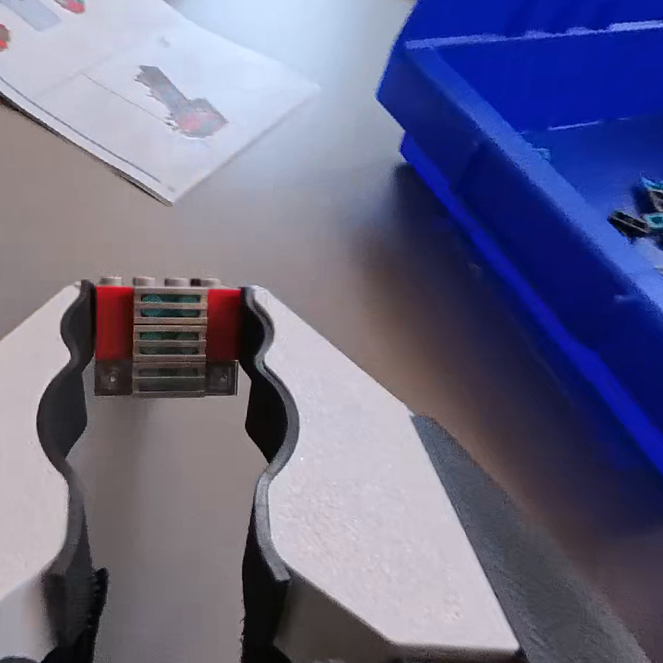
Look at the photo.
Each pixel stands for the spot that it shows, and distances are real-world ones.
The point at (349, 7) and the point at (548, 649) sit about 40.5 centimeters from each other.
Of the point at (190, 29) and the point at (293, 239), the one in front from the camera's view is the point at (293, 239).
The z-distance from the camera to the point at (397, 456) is 9.3 centimeters.
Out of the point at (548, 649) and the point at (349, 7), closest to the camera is the point at (548, 649).
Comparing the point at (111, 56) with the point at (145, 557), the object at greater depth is the point at (111, 56).
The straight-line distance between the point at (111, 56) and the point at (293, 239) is 15.0 centimeters.
